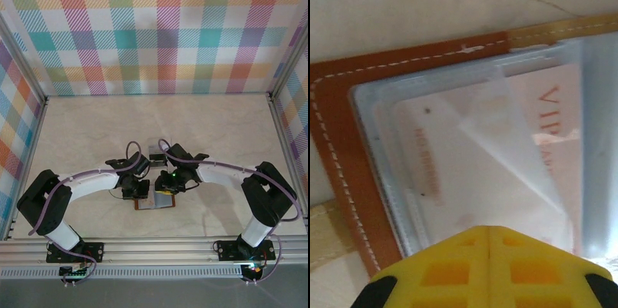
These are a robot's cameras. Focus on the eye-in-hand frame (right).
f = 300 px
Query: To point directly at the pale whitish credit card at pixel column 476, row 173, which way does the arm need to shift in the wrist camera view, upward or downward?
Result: Up.
